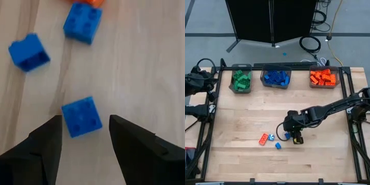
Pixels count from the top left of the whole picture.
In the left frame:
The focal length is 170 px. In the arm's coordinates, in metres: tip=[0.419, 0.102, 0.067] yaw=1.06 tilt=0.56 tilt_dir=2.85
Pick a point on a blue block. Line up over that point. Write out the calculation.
Blue block: at (81, 117)
Where the gripper would land: (90, 122)
Gap right in the image ≈ -0.008 m
Gap up in the image ≈ 0.005 m
Image right, in the arm's axes = (cos(yaw), sin(yaw)) = (cos(1.06), sin(1.06)) = (0.489, 0.872)
Image up, in the arm's axes = (-sin(yaw), cos(yaw)) = (-0.872, 0.489)
Move = gap right × image right + gap up × image up = -0.008 × (0.489, 0.872) + 0.005 × (-0.872, 0.489) = (-0.008, -0.005) m
New position = tip + move = (0.419, 0.102) + (-0.008, -0.005) = (0.411, 0.097) m
Length of the move = √((-0.008)² + (-0.005)²) = 0.009 m
Lined up already (within 0.02 m)? 0.009 < 0.02, so yes
